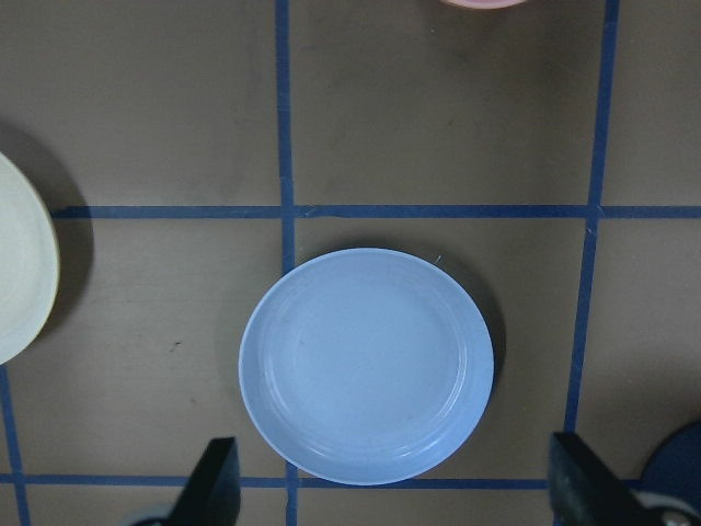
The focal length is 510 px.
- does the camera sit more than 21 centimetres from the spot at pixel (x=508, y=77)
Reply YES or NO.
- YES
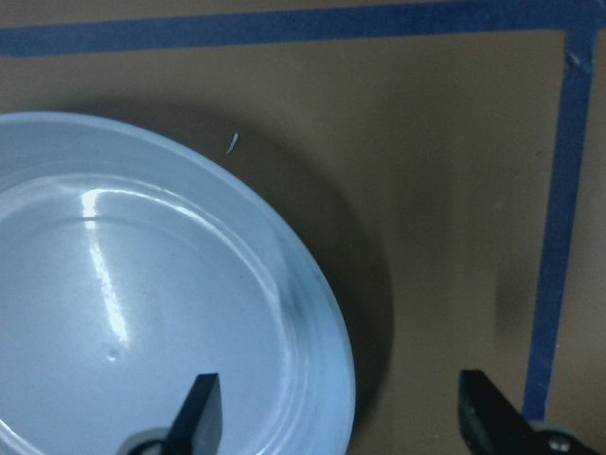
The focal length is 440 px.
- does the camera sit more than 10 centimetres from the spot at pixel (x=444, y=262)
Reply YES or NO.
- YES
